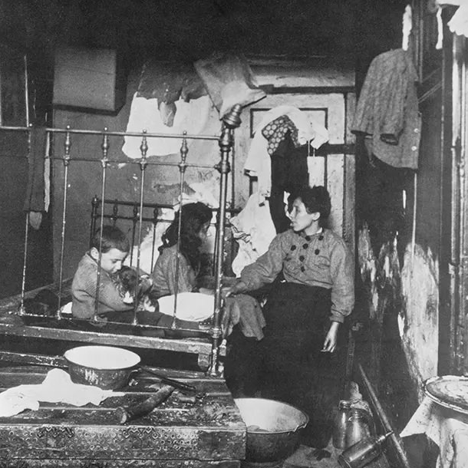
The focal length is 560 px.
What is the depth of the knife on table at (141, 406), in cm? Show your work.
Opposite edges: (116, 419), (174, 389)
True size ~ 36.7 cm
Size in the image = sqrt((174 - 116)**2 + (419 - 389)**2) = 65 px
Depth = focal length * true size / size in the image = 560 * 36.7 / 65 = 316.2 cm
